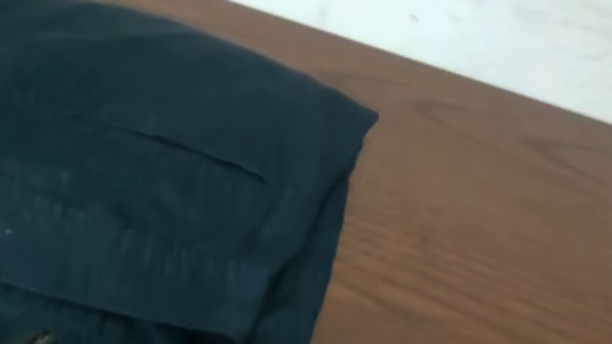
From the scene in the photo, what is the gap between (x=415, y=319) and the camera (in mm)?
315

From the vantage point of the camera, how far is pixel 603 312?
35.6cm

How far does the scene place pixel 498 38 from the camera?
559 millimetres

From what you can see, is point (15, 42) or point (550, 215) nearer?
point (15, 42)

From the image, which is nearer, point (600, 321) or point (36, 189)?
point (36, 189)

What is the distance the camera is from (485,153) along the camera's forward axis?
47.5cm

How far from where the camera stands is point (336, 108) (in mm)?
388

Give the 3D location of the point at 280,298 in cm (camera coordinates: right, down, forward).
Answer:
(-1.2, 6.1, 28.8)

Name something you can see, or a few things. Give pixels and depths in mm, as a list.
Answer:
- folded garment (69, 203): 269 mm

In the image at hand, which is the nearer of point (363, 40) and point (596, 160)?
point (596, 160)

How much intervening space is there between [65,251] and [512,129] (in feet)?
1.312

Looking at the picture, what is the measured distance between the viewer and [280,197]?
1.023ft

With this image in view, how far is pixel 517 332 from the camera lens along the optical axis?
0.325 metres

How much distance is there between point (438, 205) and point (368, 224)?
6.3cm

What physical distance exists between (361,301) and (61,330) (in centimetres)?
14.8

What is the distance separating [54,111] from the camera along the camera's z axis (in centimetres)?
30.2

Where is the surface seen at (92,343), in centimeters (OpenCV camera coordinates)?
(-8.5, 6.9, 24.1)

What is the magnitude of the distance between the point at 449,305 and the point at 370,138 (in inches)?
6.26
